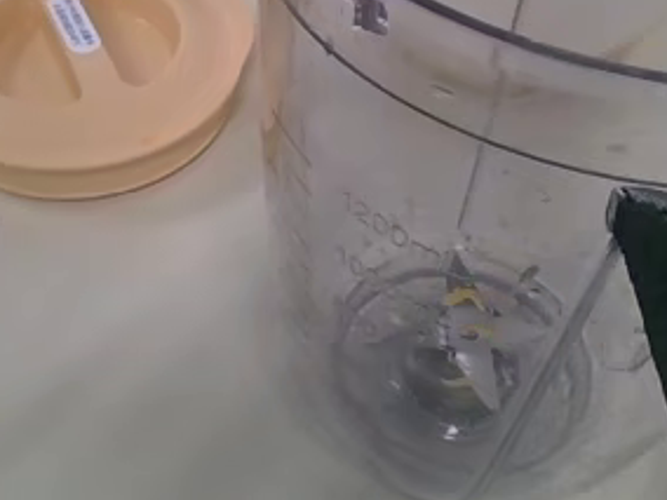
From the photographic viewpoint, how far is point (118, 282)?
0.957 feet

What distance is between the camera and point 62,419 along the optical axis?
0.262m

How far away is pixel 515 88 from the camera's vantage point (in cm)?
11.9

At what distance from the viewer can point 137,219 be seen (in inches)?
12.06

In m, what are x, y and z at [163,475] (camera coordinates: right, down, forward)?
(-0.047, 0.062, 0.254)

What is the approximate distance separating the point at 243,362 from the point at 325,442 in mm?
35

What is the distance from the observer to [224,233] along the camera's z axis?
30.7 cm

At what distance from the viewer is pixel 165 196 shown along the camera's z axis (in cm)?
31.3

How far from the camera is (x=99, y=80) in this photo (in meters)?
0.327

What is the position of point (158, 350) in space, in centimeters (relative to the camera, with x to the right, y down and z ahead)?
(-5.3, 3.1, 27.9)

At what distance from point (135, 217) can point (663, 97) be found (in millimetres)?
221

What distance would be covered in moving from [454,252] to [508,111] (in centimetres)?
4.7

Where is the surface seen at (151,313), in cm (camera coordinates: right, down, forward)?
(-5.7, 2.0, 28.7)

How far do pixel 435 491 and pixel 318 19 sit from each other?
0.160 m

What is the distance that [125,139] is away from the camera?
0.318 metres

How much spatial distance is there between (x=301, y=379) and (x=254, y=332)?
0.071ft

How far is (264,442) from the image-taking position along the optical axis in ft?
0.865
